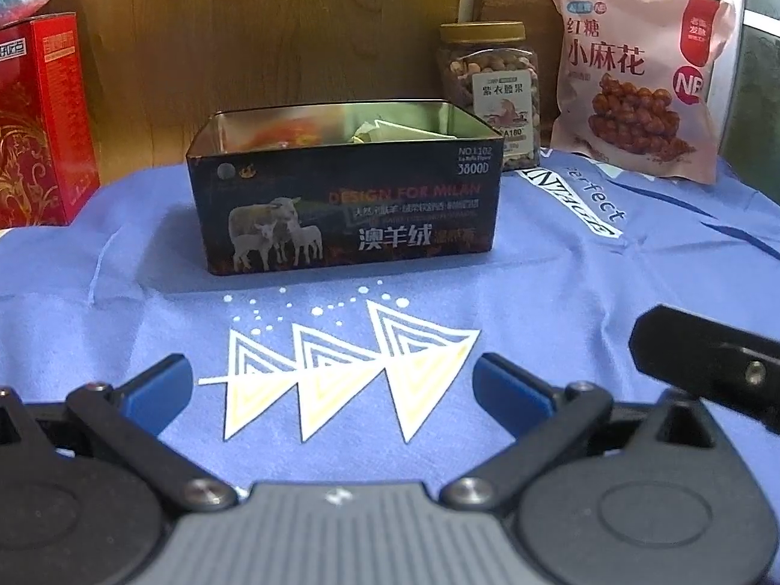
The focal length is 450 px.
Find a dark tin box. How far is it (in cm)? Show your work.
Pixel: (285, 189)
Endpoints: (194, 196), (501, 169)
Span in the image = √((501 − 194)² + (196 − 169)²) = 308 px
Physical span ≈ 19.6 cm
Depth = focal length × physical span / span in the image = 450 × 19.6 / 308 = 28.6 cm
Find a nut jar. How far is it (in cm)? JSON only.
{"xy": [485, 61], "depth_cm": 38.7}
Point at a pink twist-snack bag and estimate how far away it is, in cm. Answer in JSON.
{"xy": [642, 47], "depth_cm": 36.0}
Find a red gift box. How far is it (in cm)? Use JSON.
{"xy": [8, 161], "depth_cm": 32.2}
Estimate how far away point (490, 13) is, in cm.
43.8
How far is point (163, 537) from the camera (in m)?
0.047
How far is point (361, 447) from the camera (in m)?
0.184
